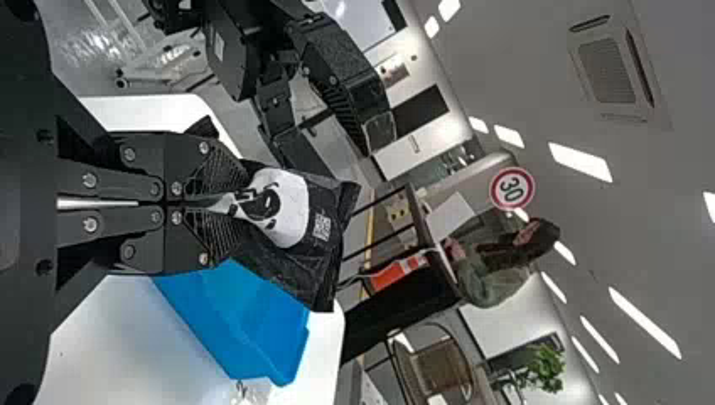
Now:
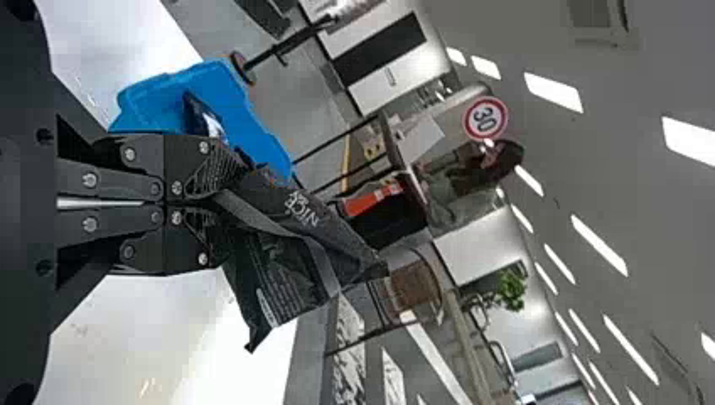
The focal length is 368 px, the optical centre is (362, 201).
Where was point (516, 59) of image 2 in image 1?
[538, 130]
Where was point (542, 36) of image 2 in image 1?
[565, 109]
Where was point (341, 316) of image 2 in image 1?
[364, 400]
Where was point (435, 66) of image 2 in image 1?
[458, 133]
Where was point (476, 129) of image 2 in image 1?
[503, 199]
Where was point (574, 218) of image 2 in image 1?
[612, 290]
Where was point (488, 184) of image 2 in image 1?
[521, 262]
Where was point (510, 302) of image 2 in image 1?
[546, 382]
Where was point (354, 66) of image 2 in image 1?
[381, 133]
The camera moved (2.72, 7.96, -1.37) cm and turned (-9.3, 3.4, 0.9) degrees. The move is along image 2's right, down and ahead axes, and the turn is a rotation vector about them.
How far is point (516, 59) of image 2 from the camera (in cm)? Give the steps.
In image 1: (538, 130)
Lens distortion: small
Without the rotation = (538, 130) rotated by (9.3, -3.4, -0.9) degrees = (518, 66)
Parallax in y = 66 − 59 = 7 px, too small to triangulate
Depth ≈ 426.6 cm
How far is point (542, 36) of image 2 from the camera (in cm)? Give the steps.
In image 1: (565, 109)
Lens distortion: small
Without the rotation = (565, 109) rotated by (9.3, -3.4, -0.9) degrees = (546, 43)
Parallax in y = 43 − 36 = 7 px, too small to triangulate
Depth ≈ 353.6 cm
